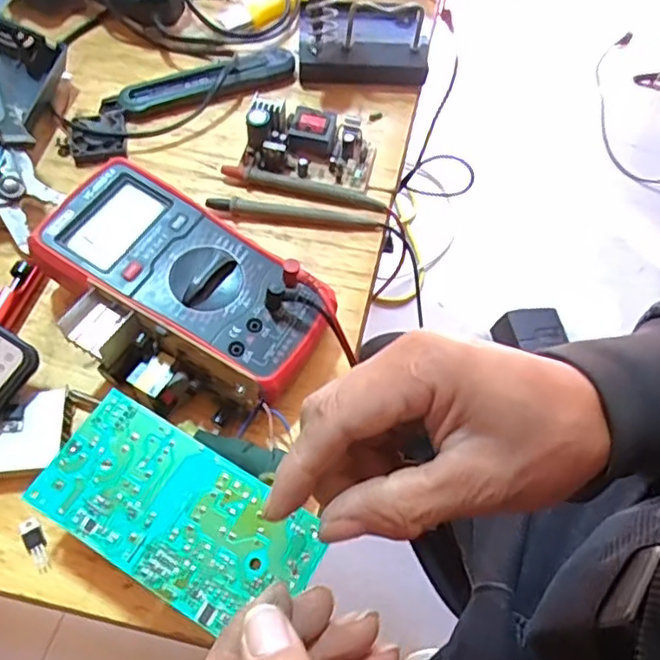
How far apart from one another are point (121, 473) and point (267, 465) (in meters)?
0.08

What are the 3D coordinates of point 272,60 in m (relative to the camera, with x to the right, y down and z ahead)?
(-0.047, -0.221, 0.507)

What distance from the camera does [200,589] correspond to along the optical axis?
0.989ft

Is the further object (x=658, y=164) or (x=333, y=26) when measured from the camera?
(x=658, y=164)

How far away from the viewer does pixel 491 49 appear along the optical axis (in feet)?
2.96

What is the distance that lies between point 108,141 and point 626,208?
101.9 cm

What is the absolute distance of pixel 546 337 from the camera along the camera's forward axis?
3.167 ft

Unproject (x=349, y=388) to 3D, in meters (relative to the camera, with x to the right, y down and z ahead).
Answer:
(0.008, 0.023, 0.241)

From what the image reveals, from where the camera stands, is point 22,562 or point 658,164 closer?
point 22,562

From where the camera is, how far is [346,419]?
235 millimetres

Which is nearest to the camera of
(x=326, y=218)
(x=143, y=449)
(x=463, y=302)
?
(x=143, y=449)

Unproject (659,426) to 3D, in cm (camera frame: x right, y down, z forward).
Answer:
(13.7, 4.0, 25.7)

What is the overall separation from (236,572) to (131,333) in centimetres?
14.7

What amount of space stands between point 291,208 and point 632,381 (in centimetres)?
27.6

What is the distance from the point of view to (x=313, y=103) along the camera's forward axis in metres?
0.52

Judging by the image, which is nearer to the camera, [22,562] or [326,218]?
[22,562]

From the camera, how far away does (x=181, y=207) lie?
1.313 feet

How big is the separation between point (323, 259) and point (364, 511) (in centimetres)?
24.5

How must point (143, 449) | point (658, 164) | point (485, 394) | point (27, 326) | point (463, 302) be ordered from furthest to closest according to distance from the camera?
point (658, 164), point (463, 302), point (27, 326), point (143, 449), point (485, 394)

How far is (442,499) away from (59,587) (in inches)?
9.08

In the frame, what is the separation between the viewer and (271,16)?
1.762ft

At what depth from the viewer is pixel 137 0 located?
19.95 inches

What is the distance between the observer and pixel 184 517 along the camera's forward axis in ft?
1.04
